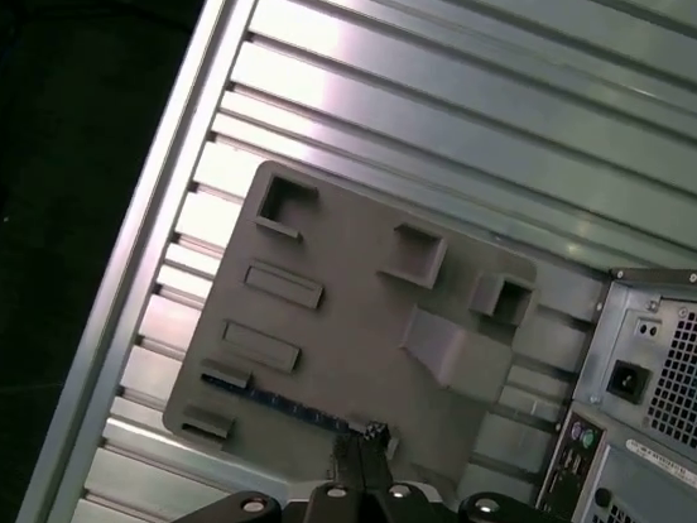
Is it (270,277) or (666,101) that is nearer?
(270,277)

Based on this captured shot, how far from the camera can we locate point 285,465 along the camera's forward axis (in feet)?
1.176

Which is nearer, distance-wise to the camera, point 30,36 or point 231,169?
point 231,169

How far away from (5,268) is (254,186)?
3.384 feet

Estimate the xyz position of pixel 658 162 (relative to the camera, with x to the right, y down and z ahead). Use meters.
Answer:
(0.232, -0.075, 0.382)

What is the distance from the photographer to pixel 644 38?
0.381 meters

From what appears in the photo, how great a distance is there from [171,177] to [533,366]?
303mm

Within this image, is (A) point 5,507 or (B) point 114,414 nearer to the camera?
(B) point 114,414

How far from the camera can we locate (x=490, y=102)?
374mm

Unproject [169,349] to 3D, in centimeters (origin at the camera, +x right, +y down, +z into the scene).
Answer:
(-13.2, 6.5, 36.3)

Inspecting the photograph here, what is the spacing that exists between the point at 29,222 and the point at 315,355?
1035 millimetres

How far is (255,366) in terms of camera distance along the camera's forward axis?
356 millimetres

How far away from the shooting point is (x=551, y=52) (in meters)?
0.377

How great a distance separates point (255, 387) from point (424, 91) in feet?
0.816

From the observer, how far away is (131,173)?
1.105 meters

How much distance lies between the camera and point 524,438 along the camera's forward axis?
376 mm

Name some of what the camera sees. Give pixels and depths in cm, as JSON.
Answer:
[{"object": "grey fixture", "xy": [354, 312], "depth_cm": 36.0}, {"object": "table", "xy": [453, 58], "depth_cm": 37.3}, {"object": "fan grille", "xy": [693, 374], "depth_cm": 28.8}]

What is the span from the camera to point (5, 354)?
43.18 inches
